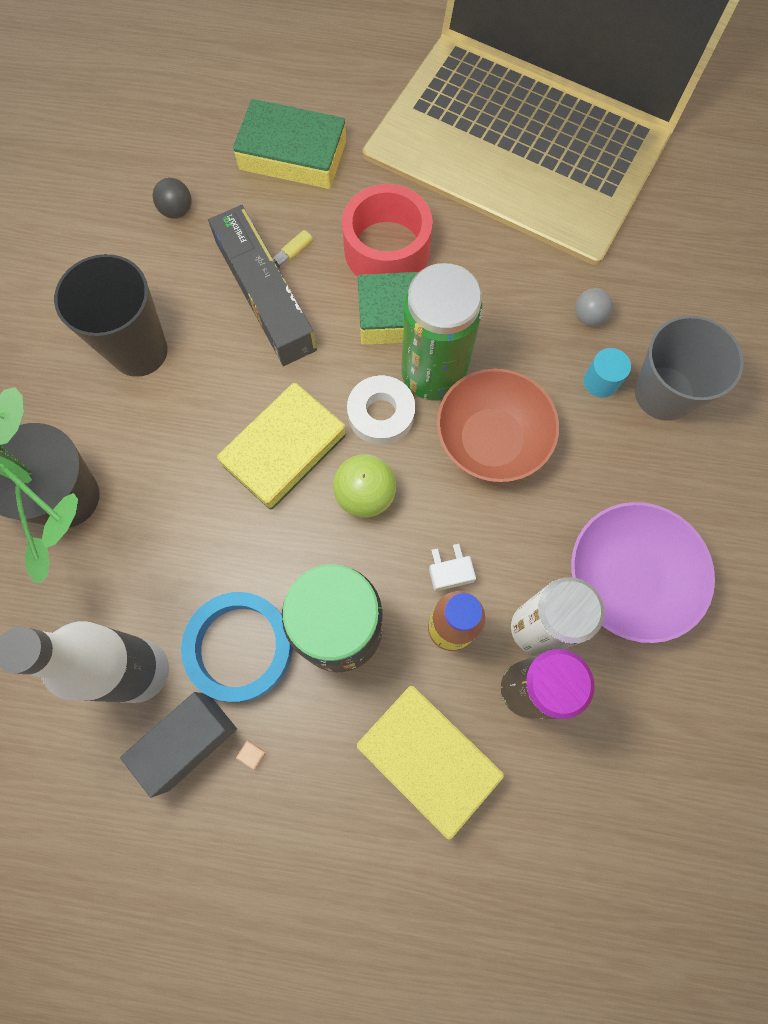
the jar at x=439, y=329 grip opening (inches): 3
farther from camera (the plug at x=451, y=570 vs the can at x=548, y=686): plug
